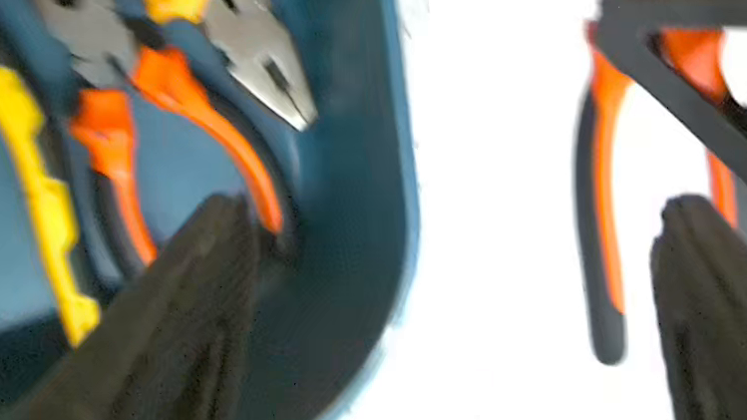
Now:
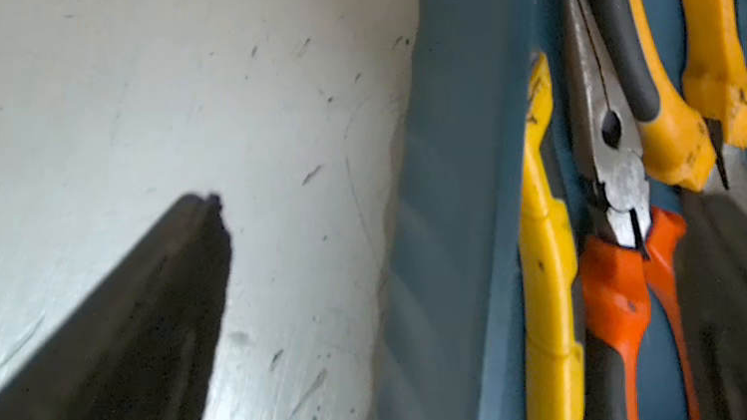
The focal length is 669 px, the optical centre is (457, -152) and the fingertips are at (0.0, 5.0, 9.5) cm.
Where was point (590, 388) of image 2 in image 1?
[88, 210]
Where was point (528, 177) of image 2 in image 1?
out of view
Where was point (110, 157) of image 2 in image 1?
out of view
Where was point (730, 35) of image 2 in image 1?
out of view
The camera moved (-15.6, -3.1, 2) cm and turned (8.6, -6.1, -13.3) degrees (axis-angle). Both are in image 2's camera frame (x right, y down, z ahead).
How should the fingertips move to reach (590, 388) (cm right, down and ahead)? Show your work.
Match in image 1: (88, 210)
Lens distortion: small
Without the rotation = (88, 210) rotated by (-8.6, 6.1, 13.3) degrees = (64, 231)
Disparity in x = 64 - 590 = -526 px
Pixels from centre = 64 - 457 = -393 px
Depth = (focal length · move right - pixels from centre · move ahead) / disparity = (669 · (-15.6) - (-393) · 2) / (-526) = (-10436.4 - (-786)) / (-526) = -9650.4 / (-526) = 18.3 cm
Right of the camera ≈ 3.6 cm
Down from the camera ≈ 13.9 cm
Offset = (right, down, depth) - fingertips = (3.6, 13.9, 18.3) - (0.0, 5.0, 9.5) = (3.6, 8.9, 8.8) cm
Between the fingers? no
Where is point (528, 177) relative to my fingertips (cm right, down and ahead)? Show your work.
Match in image 1: out of view, so can't triangulate
Depth by eye ≈ 18.1 cm
Right of the camera ≈ 1.9 cm
Down from the camera ≈ 8.3 cm
Offset = (right, down, depth) - fingertips = (1.9, 8.3, 18.1) - (0.0, 5.0, 9.5) = (1.9, 3.3, 8.6) cm
Between the fingers? no
